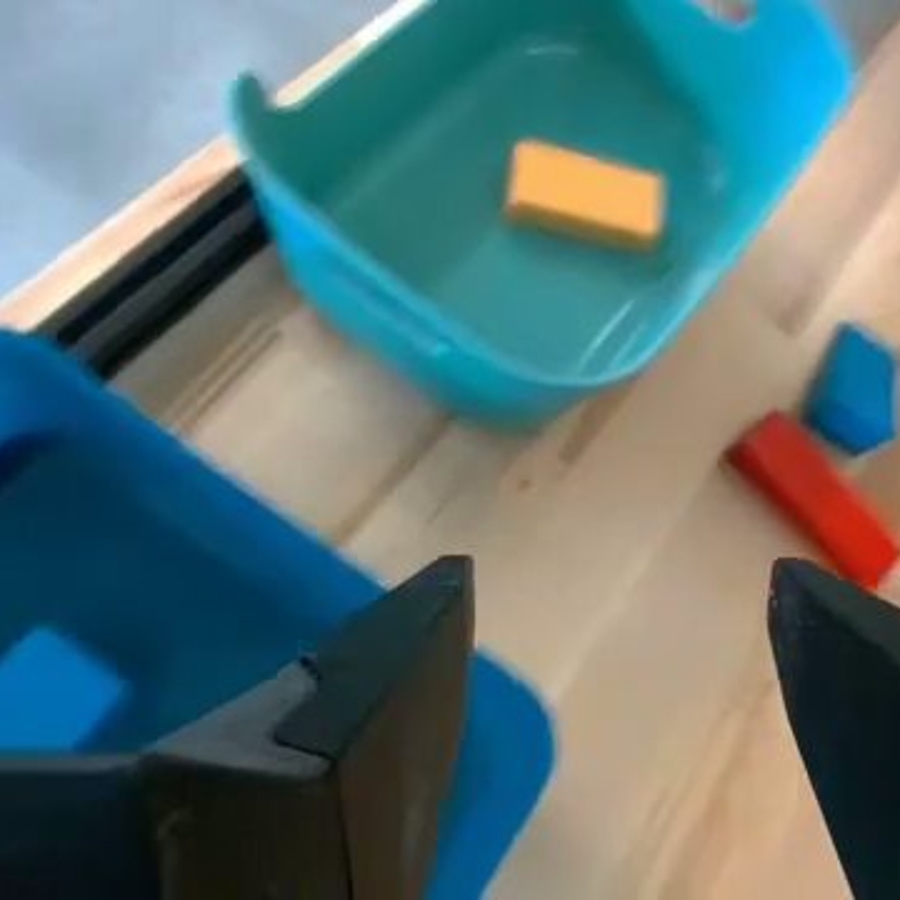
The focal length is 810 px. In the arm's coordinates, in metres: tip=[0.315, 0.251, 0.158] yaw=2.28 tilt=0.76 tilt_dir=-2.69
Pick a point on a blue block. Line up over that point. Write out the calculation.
Blue block: pixel (33, 688)
Going straight down, the gripper lands at: (508, 682)
Offset right in the image: about -0.120 m
Offset up in the image: about -0.001 m
Image right, in the arm's axes = (cos(yaw), sin(yaw)) = (cos(2.28), sin(2.28)) = (-0.651, 0.759)
Image up, in the arm's axes = (-sin(yaw), cos(yaw)) = (-0.759, -0.651)
Move = offset right * image right + offset up * image up = -0.120 * (-0.651, 0.759) + (-0.001) * (-0.759, -0.651) = (0.079, -0.090) m
Target = tip + move = (0.315, 0.251) + (0.079, -0.090) = (0.394, 0.161) m
Distance to move = sqrt(0.079^2 + (-0.090)^2) = 0.120 m
Lined up to begin with (within 0.02 m)? 0.120 >= 0.02, so no
